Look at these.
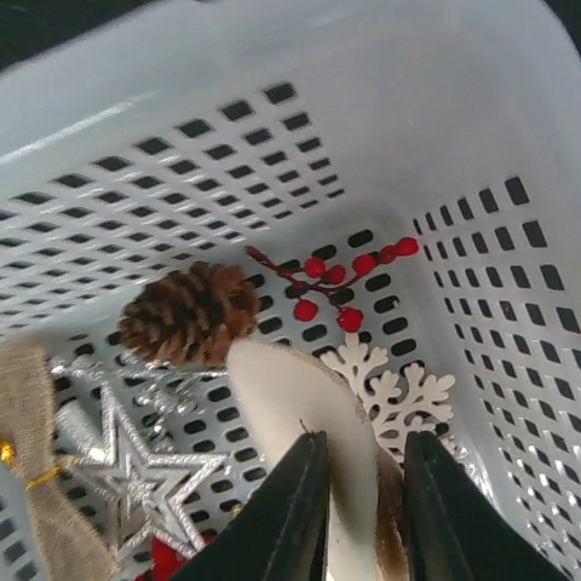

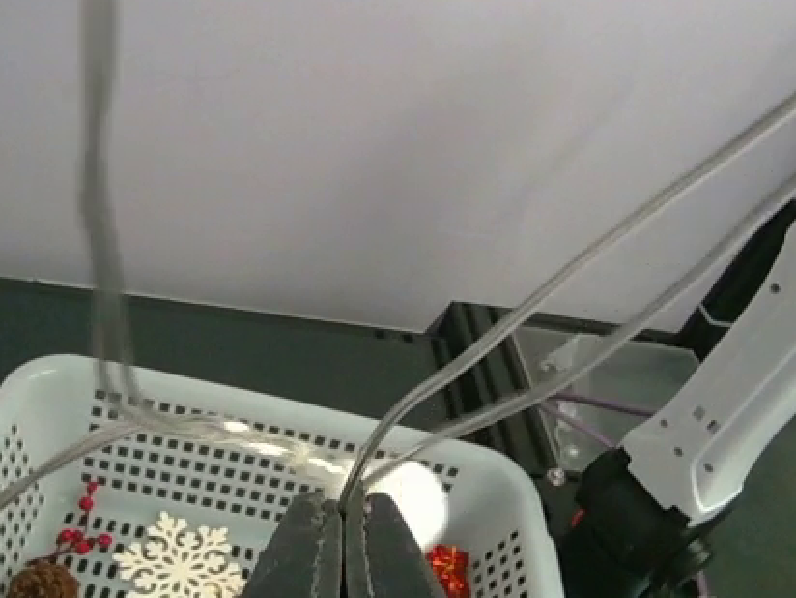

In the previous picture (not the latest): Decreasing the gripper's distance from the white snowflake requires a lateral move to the right.
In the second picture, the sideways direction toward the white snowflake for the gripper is left.
